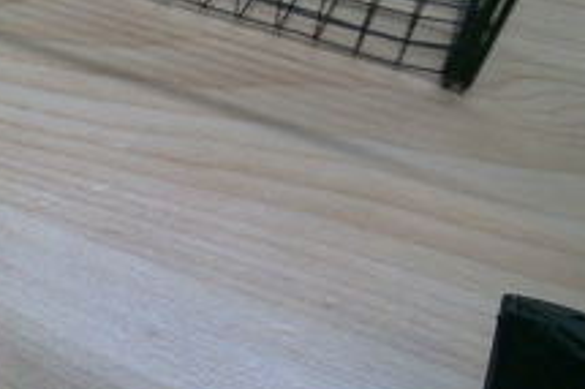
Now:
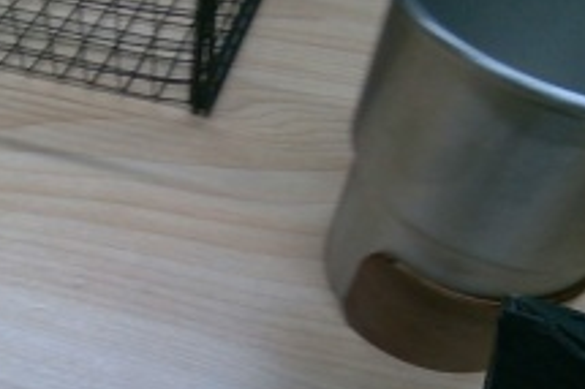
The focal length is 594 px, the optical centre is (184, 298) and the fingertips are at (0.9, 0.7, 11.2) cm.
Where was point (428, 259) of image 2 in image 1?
out of view
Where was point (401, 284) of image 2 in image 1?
out of view
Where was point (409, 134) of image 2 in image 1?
out of view
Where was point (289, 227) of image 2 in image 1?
out of view
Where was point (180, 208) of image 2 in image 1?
[444, 212]
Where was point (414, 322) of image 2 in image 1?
out of view
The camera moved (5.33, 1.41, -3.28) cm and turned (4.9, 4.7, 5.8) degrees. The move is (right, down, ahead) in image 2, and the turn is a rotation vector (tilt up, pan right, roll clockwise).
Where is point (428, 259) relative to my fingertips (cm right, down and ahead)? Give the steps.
In image 1: out of view, so can't triangulate
Depth by eye ≈ 13.3 cm
Right of the camera = (x - centre x) * depth / focal length = (428 - 184) * 13.3 / 594 = 5.5 cm
Down from the camera = (y - centre y) * depth / focal length = (259 - 298) * 13.3 / 594 = -0.9 cm
Offset = (right, down, depth) - fingertips = (5.5, -0.9, 13.3) - (0.9, 0.7, 11.2) = (4.6, -1.6, 2.1) cm
Is that point where the fingertips would close? no
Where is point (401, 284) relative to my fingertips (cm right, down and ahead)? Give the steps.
In image 1: out of view, so can't triangulate
Depth by eye ≈ 14.2 cm
Right of the camera = (x - centre x) * depth / focal length = (401 - 184) * 14.2 / 594 = 5.2 cm
Down from the camera = (y - centre y) * depth / focal length = (284 - 298) * 14.2 / 594 = -0.3 cm
Offset = (right, down, depth) - fingertips = (5.2, -0.3, 14.2) - (0.9, 0.7, 11.2) = (4.3, -1.0, 3.0) cm
Is that point where the fingertips would close? no
